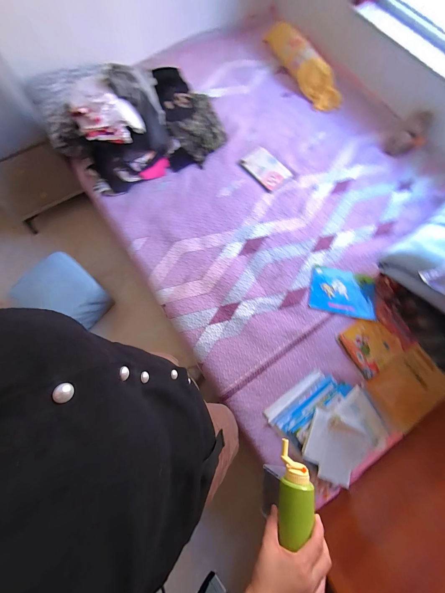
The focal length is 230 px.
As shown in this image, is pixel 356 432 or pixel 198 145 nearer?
pixel 356 432

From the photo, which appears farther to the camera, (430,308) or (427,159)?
(427,159)

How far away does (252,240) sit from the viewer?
113.1 centimetres

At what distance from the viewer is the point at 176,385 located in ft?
1.149

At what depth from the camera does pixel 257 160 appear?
1230 mm

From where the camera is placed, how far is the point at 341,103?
1.301 meters

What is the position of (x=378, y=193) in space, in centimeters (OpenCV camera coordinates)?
(80.5, -53.1, 120.7)

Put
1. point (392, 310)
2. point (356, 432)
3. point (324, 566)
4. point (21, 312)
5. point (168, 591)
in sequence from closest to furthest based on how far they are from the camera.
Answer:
1. point (21, 312)
2. point (324, 566)
3. point (168, 591)
4. point (356, 432)
5. point (392, 310)

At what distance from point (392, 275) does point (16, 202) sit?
6.573 feet

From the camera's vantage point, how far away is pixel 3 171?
1218 millimetres

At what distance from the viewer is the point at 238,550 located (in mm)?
788

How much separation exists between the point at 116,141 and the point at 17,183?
736mm

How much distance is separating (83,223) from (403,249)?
1.783m

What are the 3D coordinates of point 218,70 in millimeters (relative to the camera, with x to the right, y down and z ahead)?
(-24, -1353, 1398)

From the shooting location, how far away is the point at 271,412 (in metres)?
0.933

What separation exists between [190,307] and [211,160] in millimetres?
783

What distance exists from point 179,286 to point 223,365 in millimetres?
399

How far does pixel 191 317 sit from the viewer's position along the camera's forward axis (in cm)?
103.3

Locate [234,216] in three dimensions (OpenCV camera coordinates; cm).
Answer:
(5.7, -39.6, 116.3)

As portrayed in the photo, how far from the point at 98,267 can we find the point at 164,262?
2.687ft

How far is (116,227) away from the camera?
1.169m

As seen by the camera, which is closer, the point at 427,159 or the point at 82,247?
the point at 427,159

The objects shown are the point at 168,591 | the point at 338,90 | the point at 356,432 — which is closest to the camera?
the point at 168,591
